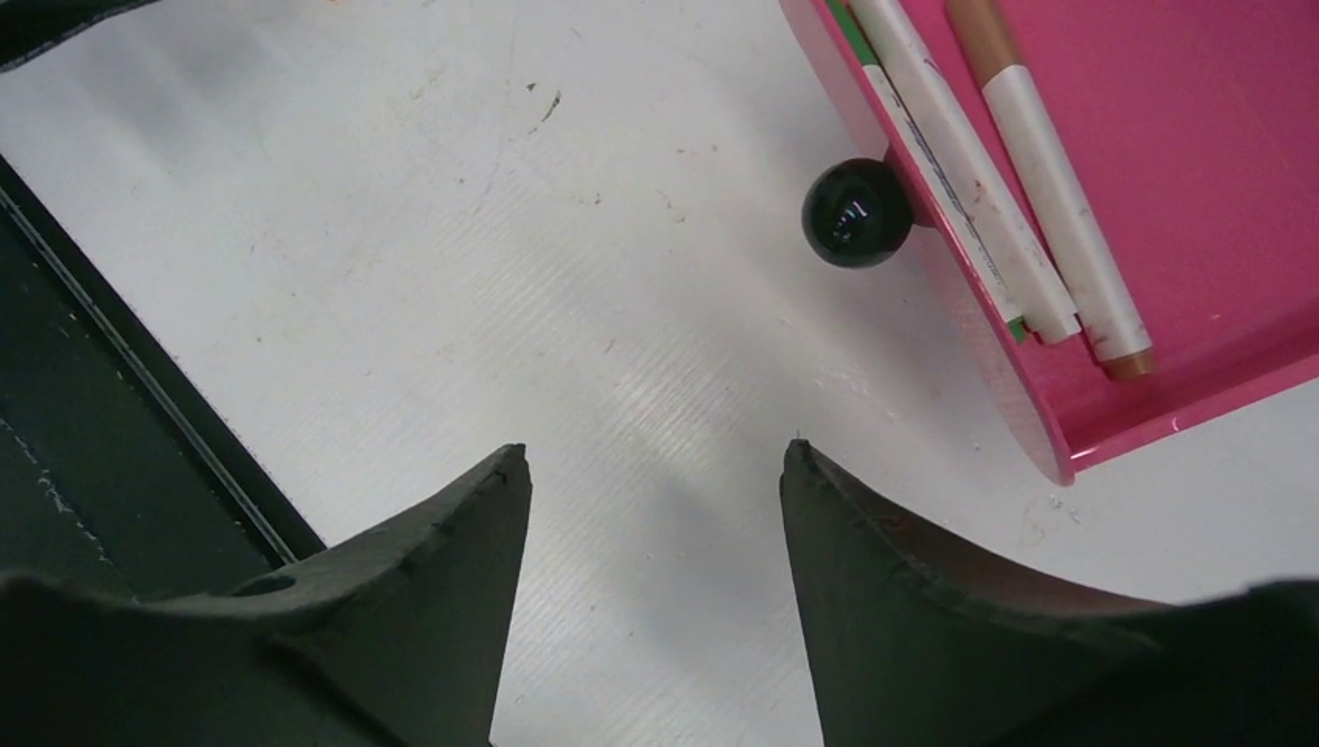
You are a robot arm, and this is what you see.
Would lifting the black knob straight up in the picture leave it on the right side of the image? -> yes
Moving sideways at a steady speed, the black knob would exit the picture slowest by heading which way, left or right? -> left
